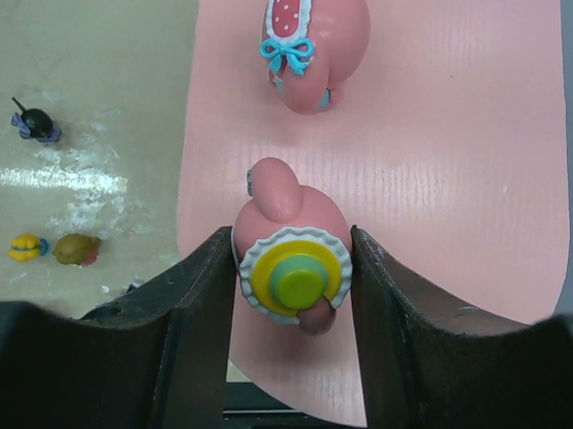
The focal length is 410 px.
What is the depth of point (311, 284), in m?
0.116
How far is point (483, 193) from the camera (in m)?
0.182
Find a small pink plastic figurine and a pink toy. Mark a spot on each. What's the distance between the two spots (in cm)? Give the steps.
Small pink plastic figurine: pixel (290, 233), depth ≈ 11.8 cm
Pink toy: pixel (315, 31), depth ≈ 12.9 cm
Difference across the image ≈ 6.3 cm
Depth difference = 12.9 - 11.8 = 1.1 cm
Total distance = √(difference across the image² + depth difference²) = √(6.3² + 1.1²) = 6.4 cm
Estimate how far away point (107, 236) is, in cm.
50.0
